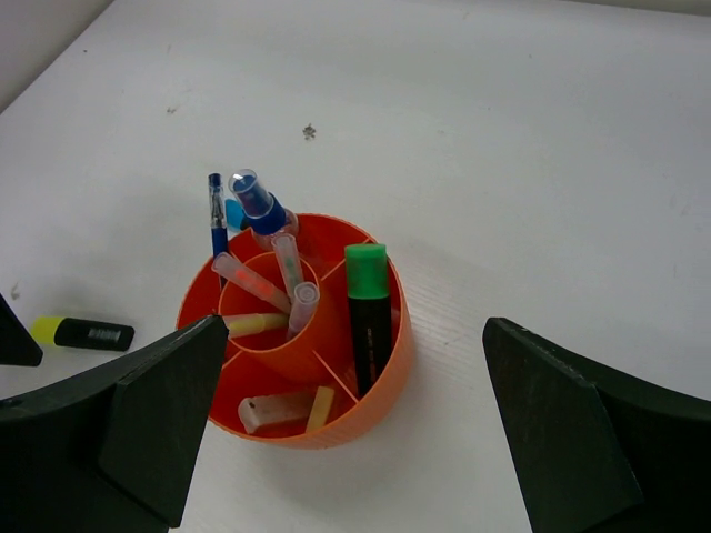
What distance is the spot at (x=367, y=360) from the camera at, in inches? Roughly 11.1 in.
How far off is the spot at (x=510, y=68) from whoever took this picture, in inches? 17.5 in, roughly.
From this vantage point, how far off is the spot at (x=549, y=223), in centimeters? It's about 35.8 cm away.
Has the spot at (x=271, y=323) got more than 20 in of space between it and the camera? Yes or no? No.
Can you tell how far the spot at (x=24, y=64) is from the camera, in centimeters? It's roughly 64.7 cm from the lens.
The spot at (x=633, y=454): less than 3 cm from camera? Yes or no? No.
